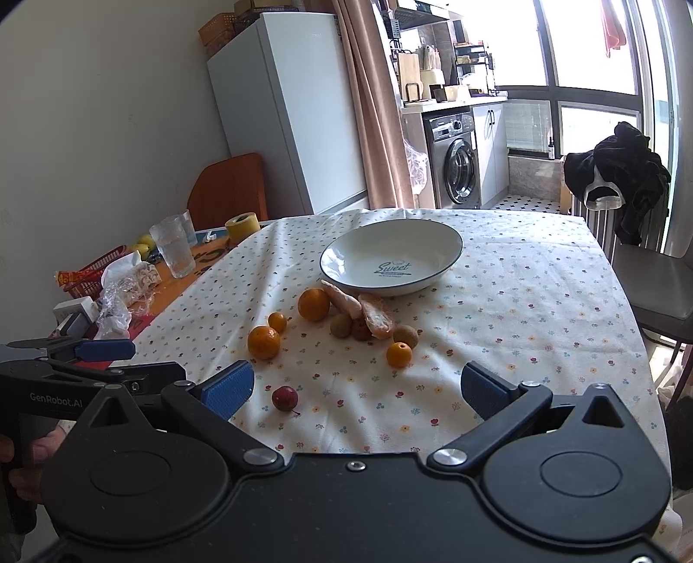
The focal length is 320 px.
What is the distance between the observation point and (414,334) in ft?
1.086

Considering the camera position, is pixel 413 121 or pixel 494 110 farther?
pixel 494 110

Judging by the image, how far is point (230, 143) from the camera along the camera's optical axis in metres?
1.394

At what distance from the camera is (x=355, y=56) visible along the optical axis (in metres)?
1.146

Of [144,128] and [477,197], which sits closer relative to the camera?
[144,128]

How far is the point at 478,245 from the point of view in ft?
1.634

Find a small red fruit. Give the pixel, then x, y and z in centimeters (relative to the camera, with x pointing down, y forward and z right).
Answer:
(285, 399), at (10.6, 28.9, -6.6)

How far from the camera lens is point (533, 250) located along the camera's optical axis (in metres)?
0.444

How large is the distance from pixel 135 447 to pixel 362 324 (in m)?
0.316

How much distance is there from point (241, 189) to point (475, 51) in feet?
7.950

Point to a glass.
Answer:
(173, 251)

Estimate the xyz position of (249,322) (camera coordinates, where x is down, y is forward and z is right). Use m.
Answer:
(0.051, 0.443, -0.151)

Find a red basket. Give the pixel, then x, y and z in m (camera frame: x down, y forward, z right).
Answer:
(95,266), at (-0.061, 0.711, -0.753)

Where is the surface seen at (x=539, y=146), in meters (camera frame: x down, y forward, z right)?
(-1.267, 2.353, 1.650)

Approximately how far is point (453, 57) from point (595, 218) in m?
2.190

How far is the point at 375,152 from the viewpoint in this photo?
4.475 ft

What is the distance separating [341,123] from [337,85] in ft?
0.574

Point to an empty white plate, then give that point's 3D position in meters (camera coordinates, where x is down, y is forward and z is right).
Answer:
(392,256), at (-0.050, 0.508, 0.059)

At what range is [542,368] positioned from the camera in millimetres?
272

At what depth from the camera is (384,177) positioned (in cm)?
141.7
